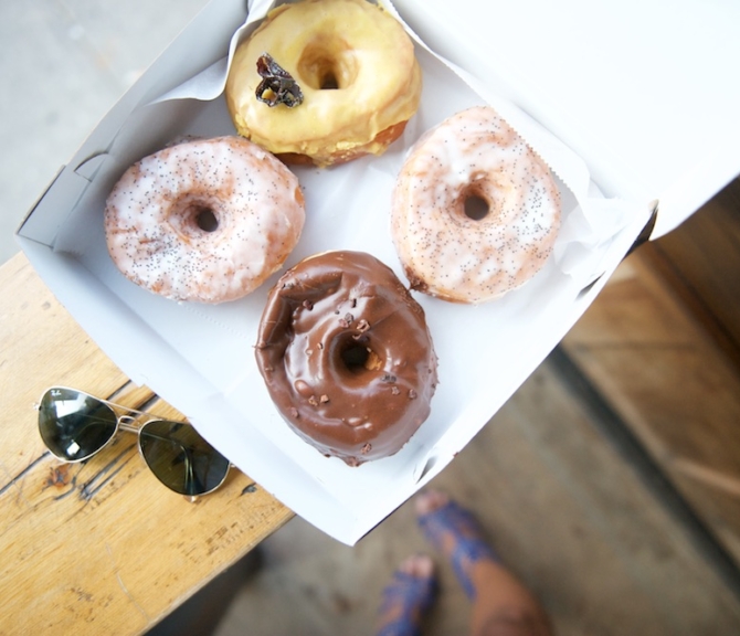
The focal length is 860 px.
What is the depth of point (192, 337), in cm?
56.7
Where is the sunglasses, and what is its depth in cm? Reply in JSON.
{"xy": [155, 440], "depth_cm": 52.9}
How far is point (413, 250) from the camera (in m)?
0.535
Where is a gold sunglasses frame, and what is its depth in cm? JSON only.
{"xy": [129, 428], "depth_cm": 53.4}
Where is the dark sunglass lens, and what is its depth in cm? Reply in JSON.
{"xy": [182, 457], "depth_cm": 52.8}
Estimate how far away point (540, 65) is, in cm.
49.5
